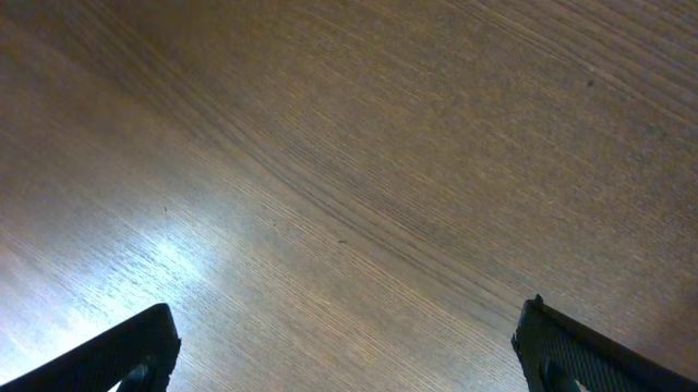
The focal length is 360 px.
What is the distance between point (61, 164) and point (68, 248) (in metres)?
0.08

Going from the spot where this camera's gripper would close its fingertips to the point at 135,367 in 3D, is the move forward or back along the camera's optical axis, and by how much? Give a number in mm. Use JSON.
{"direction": "back", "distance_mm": 18}

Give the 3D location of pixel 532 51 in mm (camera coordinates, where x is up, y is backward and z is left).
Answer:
(92, -222, -115)

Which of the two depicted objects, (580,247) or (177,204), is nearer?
(580,247)

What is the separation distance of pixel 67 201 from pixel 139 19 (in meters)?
0.18

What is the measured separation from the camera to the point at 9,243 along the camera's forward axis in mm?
345

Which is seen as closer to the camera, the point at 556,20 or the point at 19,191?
the point at 556,20

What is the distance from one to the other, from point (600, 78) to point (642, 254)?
0.368ft

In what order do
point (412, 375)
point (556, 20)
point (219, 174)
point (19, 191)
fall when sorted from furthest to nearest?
point (19, 191)
point (219, 174)
point (412, 375)
point (556, 20)

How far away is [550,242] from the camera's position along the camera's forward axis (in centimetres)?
23.0

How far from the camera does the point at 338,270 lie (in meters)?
0.27

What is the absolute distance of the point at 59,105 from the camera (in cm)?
31.5

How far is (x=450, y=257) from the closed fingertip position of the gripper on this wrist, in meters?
0.17

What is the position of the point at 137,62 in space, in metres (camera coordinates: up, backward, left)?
(0.112, -0.291, 0.177)

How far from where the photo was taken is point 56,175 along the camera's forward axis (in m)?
0.32

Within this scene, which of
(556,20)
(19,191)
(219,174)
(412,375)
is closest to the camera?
(556,20)

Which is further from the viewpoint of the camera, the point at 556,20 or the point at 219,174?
the point at 219,174

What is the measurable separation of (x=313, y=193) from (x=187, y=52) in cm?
15.3

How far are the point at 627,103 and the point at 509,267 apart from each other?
12.3 centimetres

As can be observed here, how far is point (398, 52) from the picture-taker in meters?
0.24

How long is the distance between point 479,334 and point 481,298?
2.6cm

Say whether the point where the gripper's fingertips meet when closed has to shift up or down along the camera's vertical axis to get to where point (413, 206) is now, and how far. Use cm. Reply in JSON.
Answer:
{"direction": "up", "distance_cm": 2.7}

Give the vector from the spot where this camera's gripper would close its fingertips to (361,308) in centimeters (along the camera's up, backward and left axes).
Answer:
(-5.0, -17.0, -0.9)

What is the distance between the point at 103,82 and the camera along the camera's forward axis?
0.30 m

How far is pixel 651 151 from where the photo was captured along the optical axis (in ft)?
0.70

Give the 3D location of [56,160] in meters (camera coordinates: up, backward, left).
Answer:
(0.033, -0.321, 0.270)

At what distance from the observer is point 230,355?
0.30m
